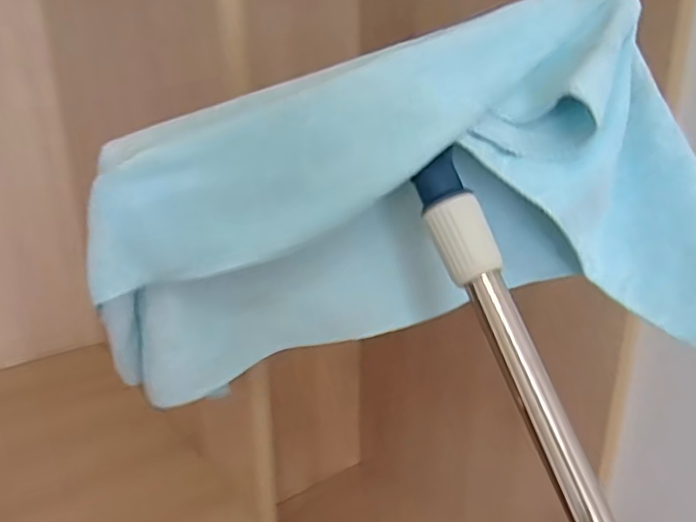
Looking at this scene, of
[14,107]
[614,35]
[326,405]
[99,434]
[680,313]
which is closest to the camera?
[614,35]

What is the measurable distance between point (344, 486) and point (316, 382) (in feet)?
0.878

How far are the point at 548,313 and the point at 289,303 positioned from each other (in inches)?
22.75

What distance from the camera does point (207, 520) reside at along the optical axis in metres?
1.077

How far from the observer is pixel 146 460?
1.079 metres

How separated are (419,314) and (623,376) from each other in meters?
0.524

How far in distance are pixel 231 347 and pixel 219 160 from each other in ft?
0.416

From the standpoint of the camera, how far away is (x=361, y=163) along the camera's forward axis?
341 mm

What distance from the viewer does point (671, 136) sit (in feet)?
1.324

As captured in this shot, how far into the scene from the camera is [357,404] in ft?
4.442

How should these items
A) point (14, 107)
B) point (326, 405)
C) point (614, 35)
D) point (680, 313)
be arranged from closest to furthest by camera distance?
1. point (614, 35)
2. point (680, 313)
3. point (14, 107)
4. point (326, 405)

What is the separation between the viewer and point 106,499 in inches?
40.06

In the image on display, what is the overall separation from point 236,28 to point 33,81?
0.520 meters

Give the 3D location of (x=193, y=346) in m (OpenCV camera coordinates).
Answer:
(-0.097, 0.055, 0.386)

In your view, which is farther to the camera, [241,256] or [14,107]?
[14,107]

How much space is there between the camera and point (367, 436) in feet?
4.387

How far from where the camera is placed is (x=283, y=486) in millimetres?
1286

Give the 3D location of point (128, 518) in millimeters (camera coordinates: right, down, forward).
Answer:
(-368, 436, 1023)

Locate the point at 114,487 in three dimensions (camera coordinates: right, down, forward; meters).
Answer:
(-0.394, 0.387, 1.034)

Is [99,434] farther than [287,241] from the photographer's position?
Yes

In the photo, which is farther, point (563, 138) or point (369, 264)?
point (369, 264)

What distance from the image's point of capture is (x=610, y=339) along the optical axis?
80.6cm

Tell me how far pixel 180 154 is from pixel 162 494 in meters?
0.911
